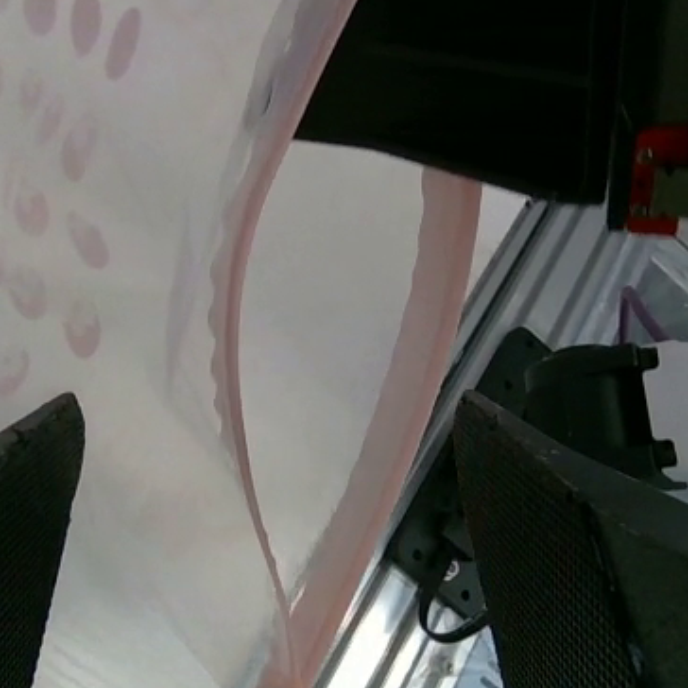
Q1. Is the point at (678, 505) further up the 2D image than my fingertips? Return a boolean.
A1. false

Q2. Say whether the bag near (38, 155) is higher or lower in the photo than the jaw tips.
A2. higher

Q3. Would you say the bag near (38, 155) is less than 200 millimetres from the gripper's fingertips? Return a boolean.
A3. false

